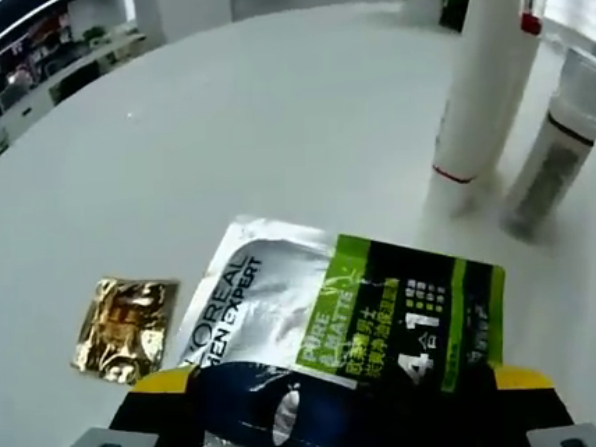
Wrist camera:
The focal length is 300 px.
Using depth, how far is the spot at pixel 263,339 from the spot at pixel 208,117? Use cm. approximately 24.5 cm
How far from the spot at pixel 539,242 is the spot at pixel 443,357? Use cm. approximately 11.3 cm
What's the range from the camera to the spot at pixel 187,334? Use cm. approximately 13.4 cm
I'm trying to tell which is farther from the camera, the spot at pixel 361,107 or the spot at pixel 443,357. the spot at pixel 361,107
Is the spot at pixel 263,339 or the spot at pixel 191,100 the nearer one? the spot at pixel 263,339
